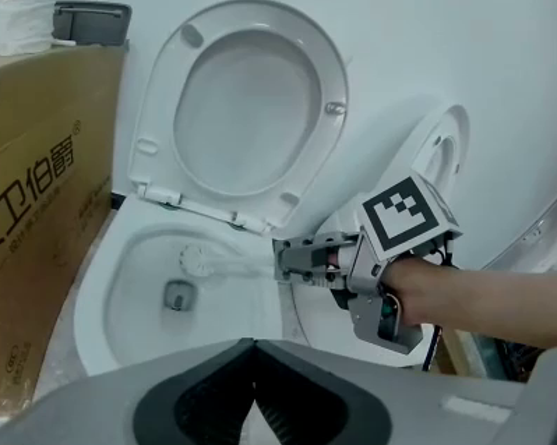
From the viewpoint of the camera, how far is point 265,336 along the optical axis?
0.33 m

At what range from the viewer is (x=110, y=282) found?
0.26 m

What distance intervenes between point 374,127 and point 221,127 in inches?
23.43

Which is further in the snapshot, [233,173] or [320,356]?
[233,173]

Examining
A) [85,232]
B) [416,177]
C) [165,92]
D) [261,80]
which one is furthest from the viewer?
[85,232]

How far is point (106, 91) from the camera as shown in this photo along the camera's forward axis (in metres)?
0.40

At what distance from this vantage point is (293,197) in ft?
1.46

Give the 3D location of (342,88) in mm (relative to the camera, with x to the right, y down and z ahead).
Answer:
(116, -235, 339)

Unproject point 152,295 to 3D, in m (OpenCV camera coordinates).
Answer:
(-0.291, 0.169, 0.420)

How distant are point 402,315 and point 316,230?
2.690 ft

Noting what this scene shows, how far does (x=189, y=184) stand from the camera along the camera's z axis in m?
0.40

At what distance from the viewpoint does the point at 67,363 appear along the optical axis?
32.4cm

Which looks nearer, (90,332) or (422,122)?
(90,332)

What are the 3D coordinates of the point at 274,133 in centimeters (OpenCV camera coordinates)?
(-0.5, -16.5, 37.8)

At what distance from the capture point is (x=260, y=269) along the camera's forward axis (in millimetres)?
442

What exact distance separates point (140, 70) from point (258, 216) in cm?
54.6

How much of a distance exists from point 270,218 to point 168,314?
0.34 meters

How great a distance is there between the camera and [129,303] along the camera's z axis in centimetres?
33.5

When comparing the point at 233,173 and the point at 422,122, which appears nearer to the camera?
the point at 233,173

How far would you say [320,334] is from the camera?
2.482 feet

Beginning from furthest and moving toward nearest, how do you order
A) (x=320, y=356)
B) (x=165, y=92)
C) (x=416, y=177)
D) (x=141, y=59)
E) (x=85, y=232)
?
(x=85, y=232) → (x=141, y=59) → (x=165, y=92) → (x=416, y=177) → (x=320, y=356)

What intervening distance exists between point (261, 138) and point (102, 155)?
0.53m

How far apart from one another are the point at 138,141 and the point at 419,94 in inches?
34.29
